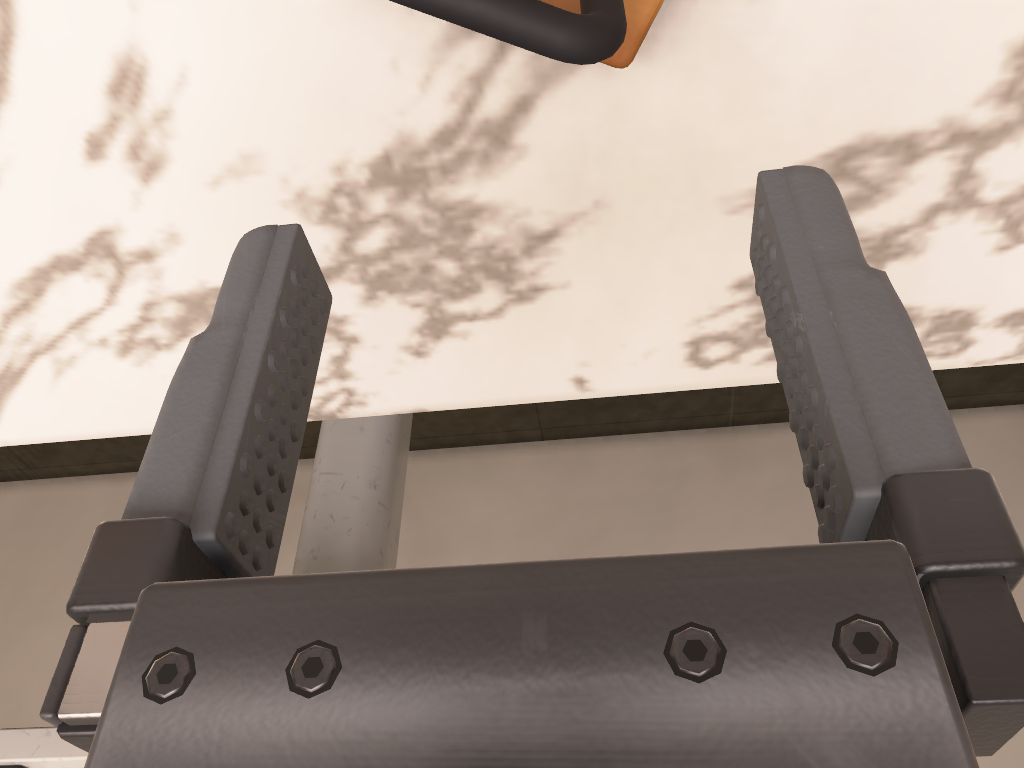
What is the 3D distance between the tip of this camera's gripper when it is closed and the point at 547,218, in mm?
172

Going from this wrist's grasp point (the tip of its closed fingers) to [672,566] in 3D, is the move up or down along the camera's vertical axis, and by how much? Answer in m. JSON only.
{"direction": "down", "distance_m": 0.039}

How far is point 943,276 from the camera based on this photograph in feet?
1.037

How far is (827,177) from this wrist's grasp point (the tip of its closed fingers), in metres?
0.044

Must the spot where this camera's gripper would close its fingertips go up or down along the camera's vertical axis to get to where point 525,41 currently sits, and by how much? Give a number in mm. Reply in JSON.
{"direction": "up", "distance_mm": 48}

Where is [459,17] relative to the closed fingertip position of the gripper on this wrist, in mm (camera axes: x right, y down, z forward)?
(-13, -51, 37)

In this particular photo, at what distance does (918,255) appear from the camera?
30.8 cm

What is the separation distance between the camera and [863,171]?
279 millimetres

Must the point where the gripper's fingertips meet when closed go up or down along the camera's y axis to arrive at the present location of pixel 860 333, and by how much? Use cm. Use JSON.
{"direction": "down", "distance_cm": 1.7}

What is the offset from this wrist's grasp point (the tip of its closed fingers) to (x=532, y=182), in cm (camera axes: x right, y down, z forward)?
(0.5, -4.7, 15.5)

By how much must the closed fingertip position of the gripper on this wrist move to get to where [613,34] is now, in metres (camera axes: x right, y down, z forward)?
(0.019, -0.052, 0.046)

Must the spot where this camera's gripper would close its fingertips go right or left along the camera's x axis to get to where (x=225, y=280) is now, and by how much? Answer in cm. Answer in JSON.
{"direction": "left", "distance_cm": 4.5}

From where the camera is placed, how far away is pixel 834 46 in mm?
244

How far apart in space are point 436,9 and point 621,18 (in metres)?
0.042

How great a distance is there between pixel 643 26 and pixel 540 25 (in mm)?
63

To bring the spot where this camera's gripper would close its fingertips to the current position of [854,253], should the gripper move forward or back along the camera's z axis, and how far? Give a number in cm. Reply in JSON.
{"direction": "back", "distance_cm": 2.4}

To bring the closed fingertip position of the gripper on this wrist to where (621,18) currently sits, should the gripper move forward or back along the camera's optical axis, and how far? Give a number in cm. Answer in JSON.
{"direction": "forward", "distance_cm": 5.0}

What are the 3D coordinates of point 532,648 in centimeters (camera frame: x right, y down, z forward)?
(0.2, 2.2, 6.7)

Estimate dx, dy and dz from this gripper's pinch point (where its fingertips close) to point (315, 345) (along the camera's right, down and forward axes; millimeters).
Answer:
(-33, 17, -2)
